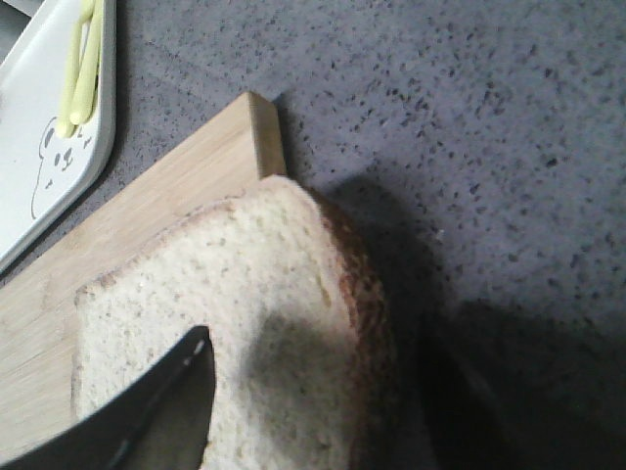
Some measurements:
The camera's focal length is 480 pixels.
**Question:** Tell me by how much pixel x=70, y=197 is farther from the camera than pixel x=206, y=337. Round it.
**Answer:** 8 inches.

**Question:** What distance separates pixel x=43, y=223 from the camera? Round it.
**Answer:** 13 inches.

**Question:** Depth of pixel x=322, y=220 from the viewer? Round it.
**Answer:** 5 inches.

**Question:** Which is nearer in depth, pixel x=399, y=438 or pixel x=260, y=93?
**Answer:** Pixel x=399, y=438.

